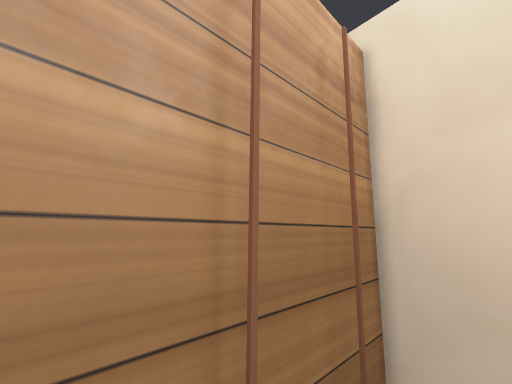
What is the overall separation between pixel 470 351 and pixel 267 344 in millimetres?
478

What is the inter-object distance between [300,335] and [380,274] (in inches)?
14.22

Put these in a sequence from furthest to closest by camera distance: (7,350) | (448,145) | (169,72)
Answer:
(448,145) > (169,72) > (7,350)

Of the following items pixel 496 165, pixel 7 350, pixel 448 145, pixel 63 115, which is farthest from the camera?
pixel 448 145

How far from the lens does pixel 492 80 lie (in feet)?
1.715

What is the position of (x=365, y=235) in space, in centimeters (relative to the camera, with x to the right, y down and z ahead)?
(29.3, 11.6, 62.2)

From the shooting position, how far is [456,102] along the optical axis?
0.566m

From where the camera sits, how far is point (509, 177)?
486 millimetres

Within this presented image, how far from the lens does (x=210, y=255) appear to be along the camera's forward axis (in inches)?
12.00

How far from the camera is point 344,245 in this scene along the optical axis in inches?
21.32

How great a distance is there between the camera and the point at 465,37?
1.862 feet

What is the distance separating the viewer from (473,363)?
493 mm

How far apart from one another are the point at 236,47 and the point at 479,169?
581 millimetres

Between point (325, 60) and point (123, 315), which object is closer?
point (123, 315)

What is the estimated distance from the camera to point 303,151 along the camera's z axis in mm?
473

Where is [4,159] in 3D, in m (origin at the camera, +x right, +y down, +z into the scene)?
(-0.204, -0.026, 0.189)

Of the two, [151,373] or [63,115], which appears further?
[151,373]

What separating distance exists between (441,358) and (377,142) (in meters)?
0.555

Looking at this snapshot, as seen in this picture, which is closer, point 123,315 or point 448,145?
point 123,315

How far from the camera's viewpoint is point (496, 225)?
1.613ft

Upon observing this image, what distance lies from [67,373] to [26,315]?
2.45 inches

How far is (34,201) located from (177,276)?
0.152m

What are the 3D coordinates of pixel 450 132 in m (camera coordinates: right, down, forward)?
(0.474, -0.145, 0.568)
